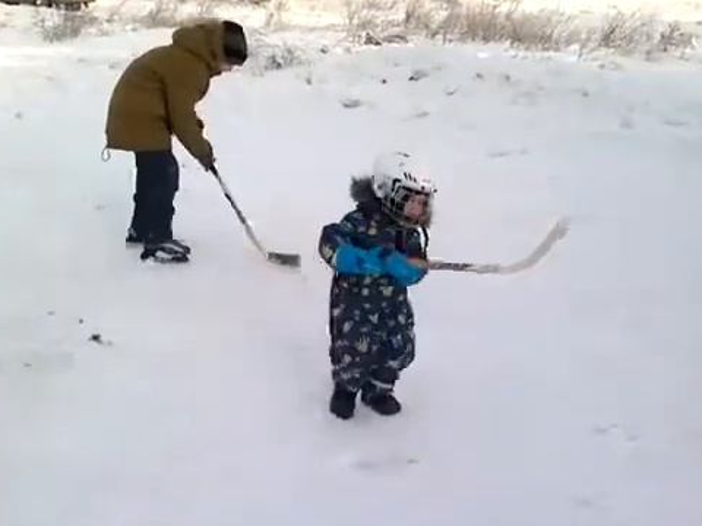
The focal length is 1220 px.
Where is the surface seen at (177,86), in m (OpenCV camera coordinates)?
(-0.82, -0.84, 5.81)

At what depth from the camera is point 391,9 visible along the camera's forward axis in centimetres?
1340

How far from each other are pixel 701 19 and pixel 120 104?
997 centimetres

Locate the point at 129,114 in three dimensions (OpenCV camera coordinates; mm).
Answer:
(-1062, -711, 5866)

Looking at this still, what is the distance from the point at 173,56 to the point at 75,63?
474 cm

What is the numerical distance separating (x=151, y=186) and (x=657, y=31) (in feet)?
25.1

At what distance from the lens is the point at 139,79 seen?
586 centimetres

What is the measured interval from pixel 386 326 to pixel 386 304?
0.08 meters

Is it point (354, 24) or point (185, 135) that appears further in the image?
point (354, 24)

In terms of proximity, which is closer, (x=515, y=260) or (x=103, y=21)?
(x=515, y=260)

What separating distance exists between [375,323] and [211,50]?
2111 millimetres

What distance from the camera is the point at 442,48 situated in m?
10.5

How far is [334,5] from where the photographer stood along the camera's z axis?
14.5 metres

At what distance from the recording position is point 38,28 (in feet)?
39.2

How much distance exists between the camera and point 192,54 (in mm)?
5815

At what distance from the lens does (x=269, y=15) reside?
13.4 meters

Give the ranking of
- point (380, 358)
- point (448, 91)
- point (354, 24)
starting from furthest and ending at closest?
point (354, 24)
point (448, 91)
point (380, 358)

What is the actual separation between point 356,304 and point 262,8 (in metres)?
10.9

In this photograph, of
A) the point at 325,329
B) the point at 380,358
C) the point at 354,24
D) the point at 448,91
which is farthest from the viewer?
the point at 354,24

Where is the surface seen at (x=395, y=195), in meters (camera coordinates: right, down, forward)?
(0.15, -0.22, 4.01)

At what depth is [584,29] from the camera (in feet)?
40.5

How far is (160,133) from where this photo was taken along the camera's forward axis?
5933mm
